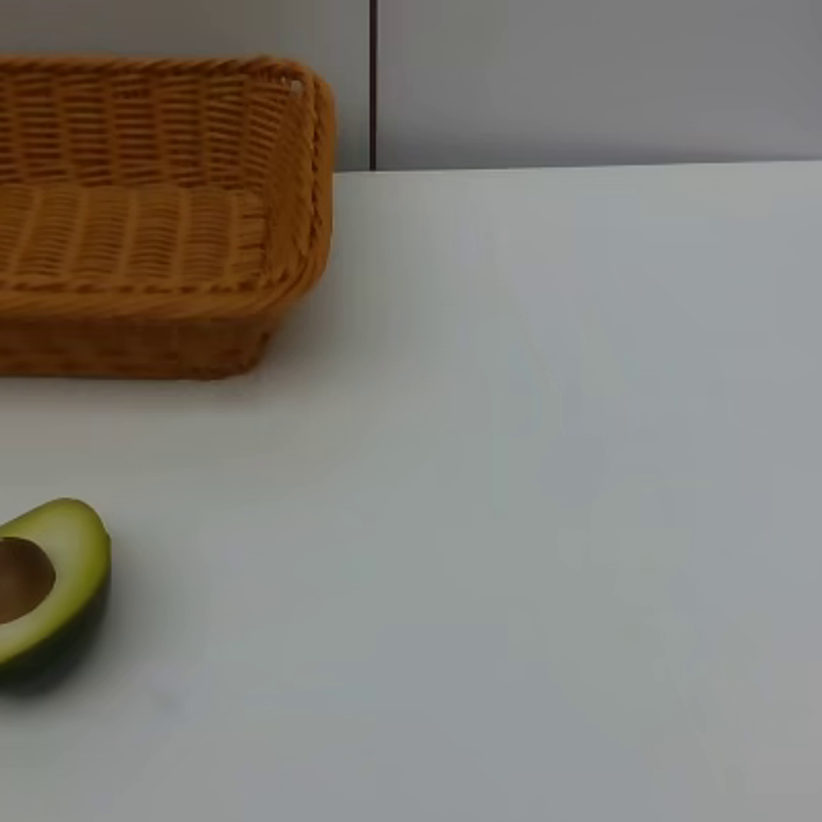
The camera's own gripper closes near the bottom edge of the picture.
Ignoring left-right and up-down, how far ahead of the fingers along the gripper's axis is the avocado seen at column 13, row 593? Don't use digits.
two hundred eighty-eight millimetres
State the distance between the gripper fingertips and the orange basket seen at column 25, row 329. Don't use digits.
four hundred forty-two millimetres
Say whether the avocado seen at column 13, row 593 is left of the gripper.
yes
